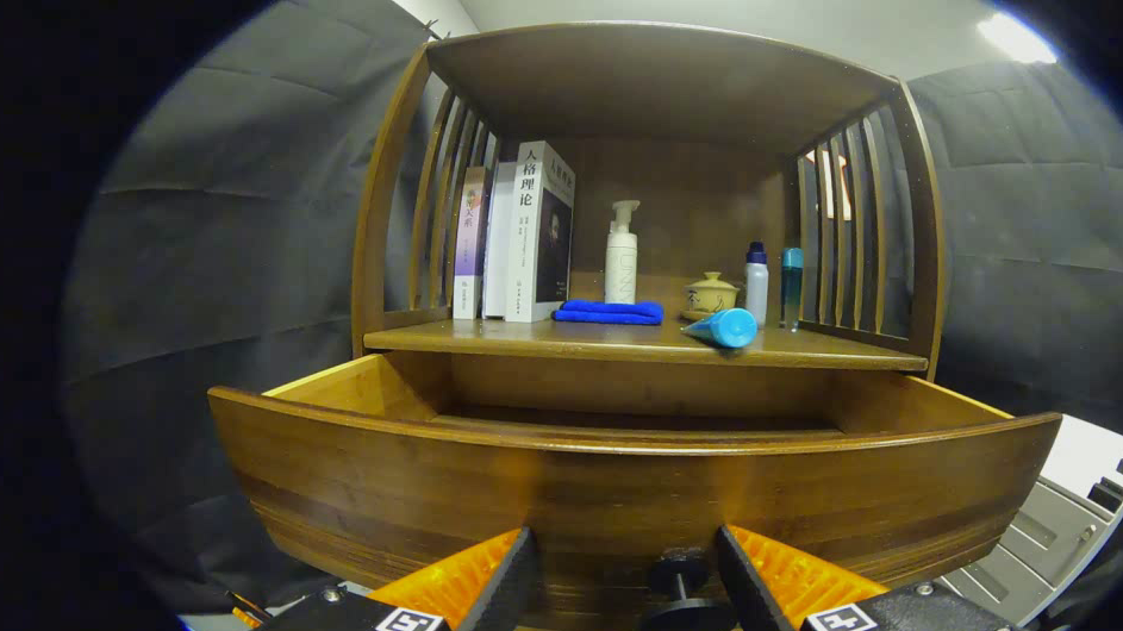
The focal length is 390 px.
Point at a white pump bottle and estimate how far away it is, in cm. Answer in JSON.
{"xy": [622, 256], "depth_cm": 53.6}
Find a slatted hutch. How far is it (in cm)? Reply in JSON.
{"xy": [863, 220], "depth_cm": 41.2}
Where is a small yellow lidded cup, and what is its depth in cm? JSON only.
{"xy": [709, 292], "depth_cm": 51.7}
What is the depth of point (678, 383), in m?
0.46
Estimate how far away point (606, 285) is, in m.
0.55
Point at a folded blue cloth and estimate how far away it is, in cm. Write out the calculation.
Location: (610, 313)
Opposite edges: (556, 310), (663, 314)
Size in pixels = √((663 − 556)² + (314 − 310)²) = 107 px
Real size ≈ 13.6 cm
Distance from the camera = focal length × real size / size in pixels = 390 × 13.6 / 107 = 49.6 cm
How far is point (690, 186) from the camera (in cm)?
60.1
